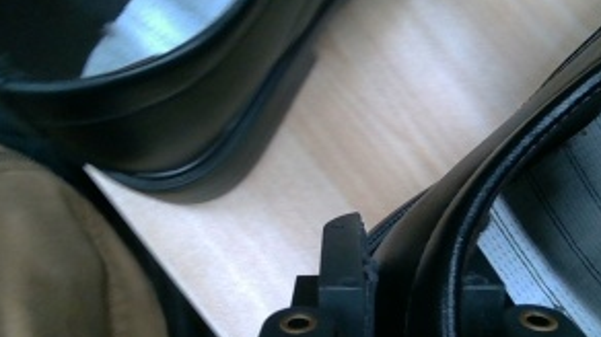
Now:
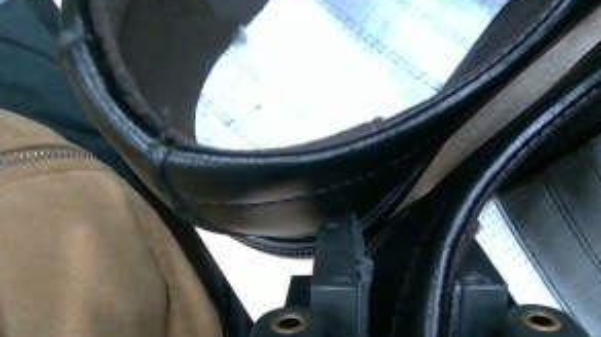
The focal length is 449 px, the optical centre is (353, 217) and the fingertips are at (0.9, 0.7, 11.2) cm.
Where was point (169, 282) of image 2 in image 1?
[106, 259]
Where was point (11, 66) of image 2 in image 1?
out of view
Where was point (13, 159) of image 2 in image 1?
out of view
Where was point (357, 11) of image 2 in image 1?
[198, 1]
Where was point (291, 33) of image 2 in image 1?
[149, 23]
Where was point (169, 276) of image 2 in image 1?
[105, 254]
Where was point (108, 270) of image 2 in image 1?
[43, 245]
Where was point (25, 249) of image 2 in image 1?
out of view
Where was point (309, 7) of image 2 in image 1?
[162, 4]
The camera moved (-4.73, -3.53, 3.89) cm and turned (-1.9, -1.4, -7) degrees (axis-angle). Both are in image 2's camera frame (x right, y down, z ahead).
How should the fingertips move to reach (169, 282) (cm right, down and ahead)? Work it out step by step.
In image 1: (106, 259)
Lens distortion: small
With the camera's turn undone = (106, 259) rotated by (1.9, 1.4, 7) degrees = (118, 214)
Parallax in y = 214 - 282 = -68 px
Pixels from centre = 214 - 217 = -3 px
Depth = (focal length * move down - pixels from centre * move ahead) / parallax = (449 * (-3.53) - (-3) * 3.89) / (-68) = (-1584.97 - (-11.67)) / (-68) = -1573.3 / (-68) = 23.1 cm
Right of the camera = (x - centre x) * depth / focal length = (169 - 353) * 23.1 / 449 = -9.5 cm
Down from the camera = (y - centre y) * depth / focal length = (282 - 217) * 23.1 / 449 = 3.3 cm
From the fingertips = (right, down, depth) - fingertips = (-9.5, 3.3, 23.1) - (0.9, 0.7, 11.2) = (-10.4, 2.6, 11.9) cm
Between the fingers? no
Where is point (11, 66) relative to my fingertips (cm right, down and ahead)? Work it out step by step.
In image 1: out of view, so can't triangulate
Depth by eye: about 25.6 cm
Right of the camera: about -19.7 cm
Down from the camera: about -8.7 cm
From the fingertips = (right, down, depth) - fingertips = (-19.7, -8.7, 25.6) - (0.9, 0.7, 11.2) = (-20.6, -9.4, 14.4) cm
Between the fingers? no
